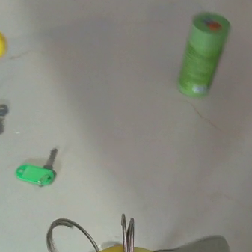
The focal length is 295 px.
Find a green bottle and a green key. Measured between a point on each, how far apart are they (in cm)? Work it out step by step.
Green bottle: pixel (203, 55), depth: about 37.8 cm
Green key: pixel (35, 174), depth: about 35.2 cm
Gap in the image plane: about 25.8 cm
Depth gap = 37.8 - 35.2 = 2.6 cm
Total distance = sqrt(gap in the image plane^2 + depth gap^2) = sqrt(25.8^2 + 2.6^2) = 25.9 cm
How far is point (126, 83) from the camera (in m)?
0.46
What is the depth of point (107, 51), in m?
0.50
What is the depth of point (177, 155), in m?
0.38
